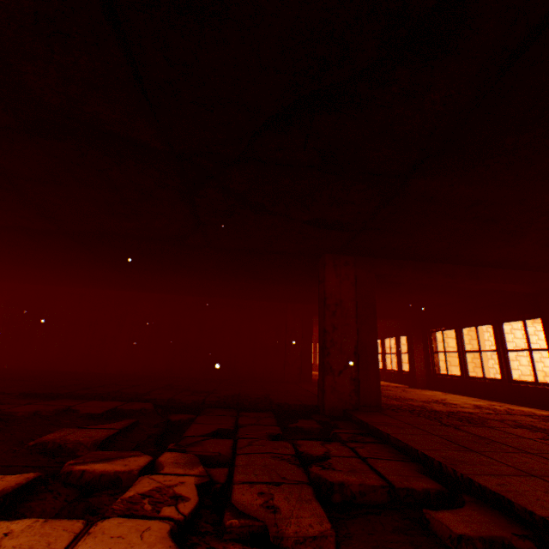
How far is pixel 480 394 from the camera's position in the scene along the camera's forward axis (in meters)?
7.45

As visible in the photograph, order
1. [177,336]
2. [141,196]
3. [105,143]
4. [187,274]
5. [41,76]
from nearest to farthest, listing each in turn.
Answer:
[41,76] < [105,143] < [141,196] < [187,274] < [177,336]

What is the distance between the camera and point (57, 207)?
412 cm

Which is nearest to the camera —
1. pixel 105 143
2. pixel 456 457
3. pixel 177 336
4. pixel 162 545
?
pixel 162 545

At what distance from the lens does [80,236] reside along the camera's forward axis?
5027 mm

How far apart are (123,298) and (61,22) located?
358 inches

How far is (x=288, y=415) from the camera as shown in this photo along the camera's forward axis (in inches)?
177

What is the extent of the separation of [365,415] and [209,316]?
666 cm

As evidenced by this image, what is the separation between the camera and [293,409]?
14.9ft

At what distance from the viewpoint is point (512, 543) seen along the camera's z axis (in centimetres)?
139

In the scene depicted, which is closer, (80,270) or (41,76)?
(41,76)

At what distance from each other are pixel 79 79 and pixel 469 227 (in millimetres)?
4684

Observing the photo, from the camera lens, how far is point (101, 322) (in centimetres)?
913

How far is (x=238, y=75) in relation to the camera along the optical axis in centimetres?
181

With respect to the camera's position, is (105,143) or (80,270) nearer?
(105,143)

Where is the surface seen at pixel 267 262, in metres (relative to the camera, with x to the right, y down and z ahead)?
(-0.16, -0.25, 5.86)

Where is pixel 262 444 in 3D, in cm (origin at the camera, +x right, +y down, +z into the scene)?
(-11, 160, 258)

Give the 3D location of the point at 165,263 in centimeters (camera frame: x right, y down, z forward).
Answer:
(-249, -25, 630)

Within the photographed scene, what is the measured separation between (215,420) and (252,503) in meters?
2.16

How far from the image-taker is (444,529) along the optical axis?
1465 mm

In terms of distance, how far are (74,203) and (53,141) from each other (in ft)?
4.95

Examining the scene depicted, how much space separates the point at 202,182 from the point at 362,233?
8.17 feet

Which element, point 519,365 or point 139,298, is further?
point 519,365
